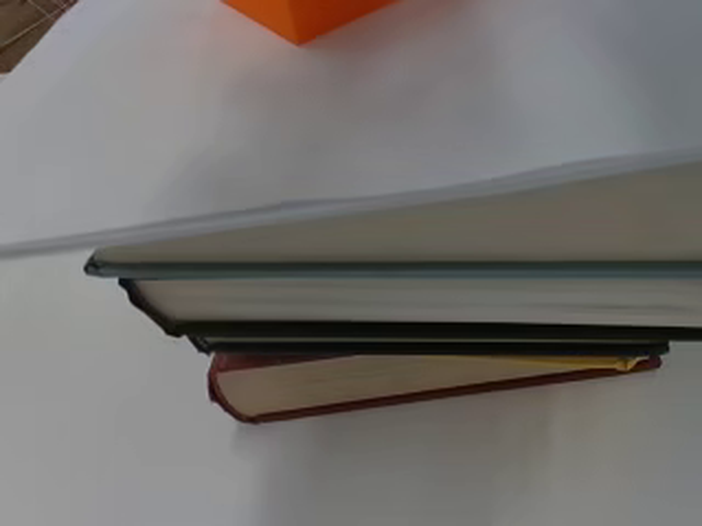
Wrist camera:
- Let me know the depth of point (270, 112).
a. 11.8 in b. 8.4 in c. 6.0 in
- c. 6.0 in
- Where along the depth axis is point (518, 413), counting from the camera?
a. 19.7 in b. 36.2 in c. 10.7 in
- c. 10.7 in
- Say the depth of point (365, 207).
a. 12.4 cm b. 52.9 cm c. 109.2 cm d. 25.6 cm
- a. 12.4 cm
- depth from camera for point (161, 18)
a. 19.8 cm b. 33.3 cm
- a. 19.8 cm
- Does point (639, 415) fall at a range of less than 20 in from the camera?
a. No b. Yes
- b. Yes
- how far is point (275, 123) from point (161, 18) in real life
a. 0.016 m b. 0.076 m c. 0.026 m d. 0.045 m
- b. 0.076 m
